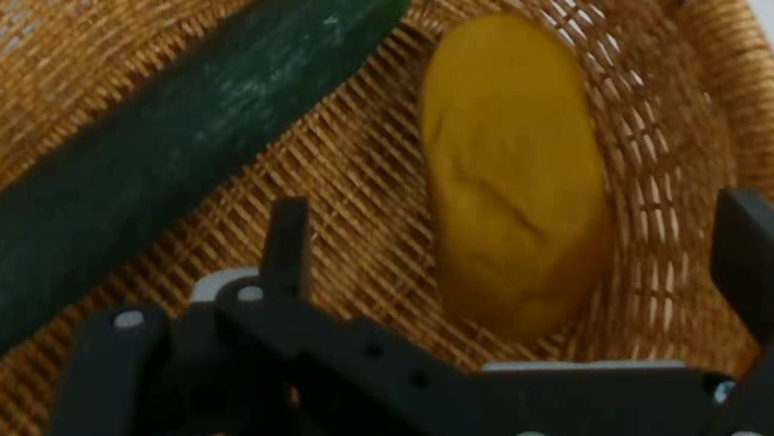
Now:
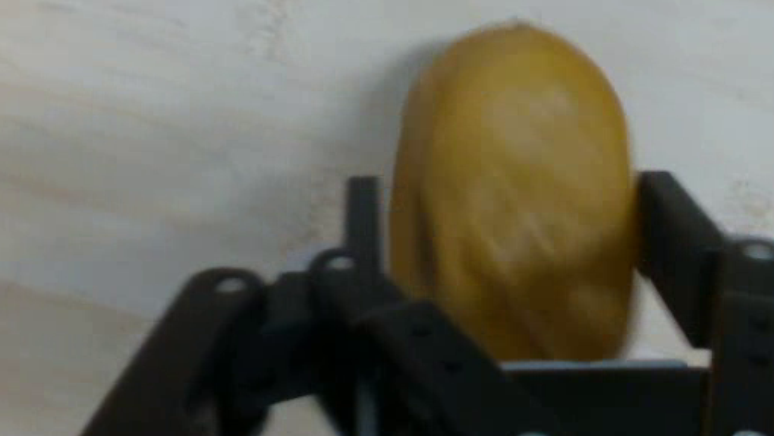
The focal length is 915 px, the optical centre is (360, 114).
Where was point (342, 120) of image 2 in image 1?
out of view
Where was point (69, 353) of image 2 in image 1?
out of view
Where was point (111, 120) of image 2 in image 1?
out of view
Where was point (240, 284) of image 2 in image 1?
on the gripper
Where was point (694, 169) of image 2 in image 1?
out of view
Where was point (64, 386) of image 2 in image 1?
out of view
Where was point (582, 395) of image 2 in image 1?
on the gripper
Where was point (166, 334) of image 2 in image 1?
on the gripper
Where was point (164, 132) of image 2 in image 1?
out of view
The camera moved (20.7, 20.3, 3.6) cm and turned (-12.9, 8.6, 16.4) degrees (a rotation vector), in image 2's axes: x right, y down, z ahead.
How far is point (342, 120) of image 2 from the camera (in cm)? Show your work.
Same point in image 1: out of view, so can't triangulate
Depth by eye ≈ 24.1 cm
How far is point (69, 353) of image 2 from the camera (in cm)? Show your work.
Same point in image 1: out of view, so can't triangulate
Depth by eye ≈ 23.2 cm
